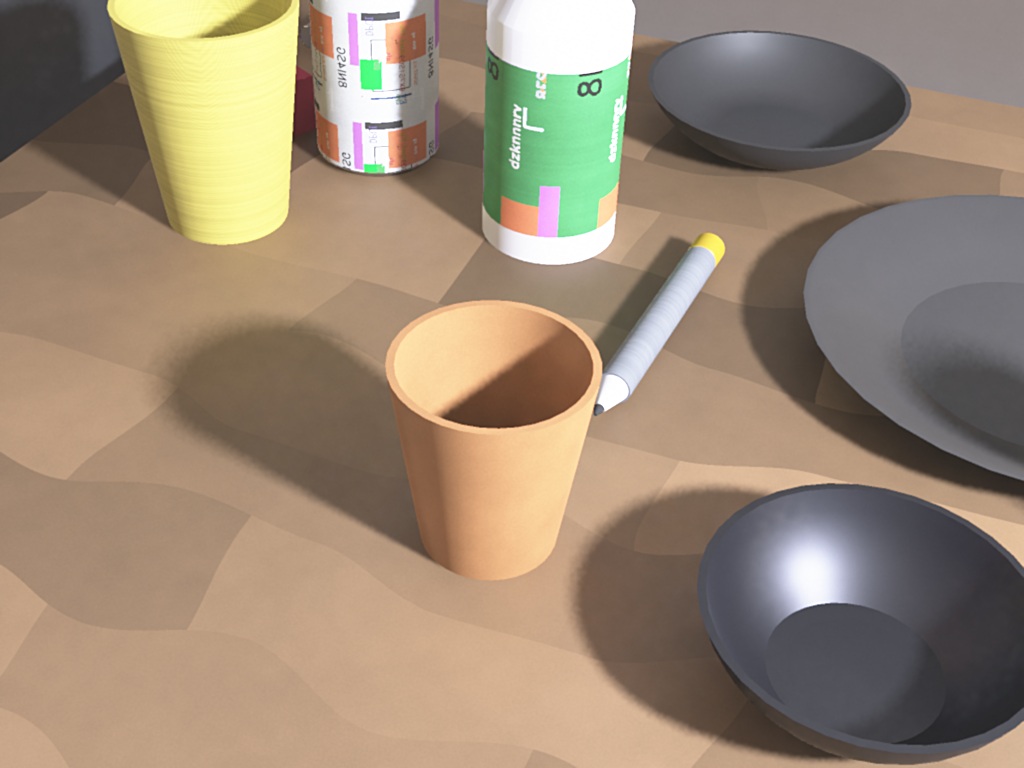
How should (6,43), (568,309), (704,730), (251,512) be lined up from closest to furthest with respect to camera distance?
(704,730) → (251,512) → (568,309) → (6,43)

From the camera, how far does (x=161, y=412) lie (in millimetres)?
567

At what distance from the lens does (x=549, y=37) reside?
1.932ft

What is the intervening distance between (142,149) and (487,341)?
12.68 inches

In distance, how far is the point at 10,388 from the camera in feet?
1.89

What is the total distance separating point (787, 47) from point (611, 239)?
210mm

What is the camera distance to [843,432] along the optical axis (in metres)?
0.57

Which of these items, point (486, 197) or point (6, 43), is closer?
point (486, 197)

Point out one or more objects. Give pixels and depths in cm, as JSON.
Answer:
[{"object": "cup", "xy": [488, 473], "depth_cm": 45.4}]

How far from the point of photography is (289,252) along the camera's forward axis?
26.10 inches

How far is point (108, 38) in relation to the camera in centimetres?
85.7

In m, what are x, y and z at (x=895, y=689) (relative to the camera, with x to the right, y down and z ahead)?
(0.131, 0.104, 0.461)

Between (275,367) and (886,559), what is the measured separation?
0.885 ft

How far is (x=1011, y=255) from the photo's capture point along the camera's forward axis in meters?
0.67

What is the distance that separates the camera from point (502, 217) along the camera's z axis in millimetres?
657

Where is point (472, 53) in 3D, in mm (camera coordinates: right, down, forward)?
(-25, -206, 842)

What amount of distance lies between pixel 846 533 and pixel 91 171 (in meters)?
0.44

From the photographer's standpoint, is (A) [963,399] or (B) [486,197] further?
(B) [486,197]
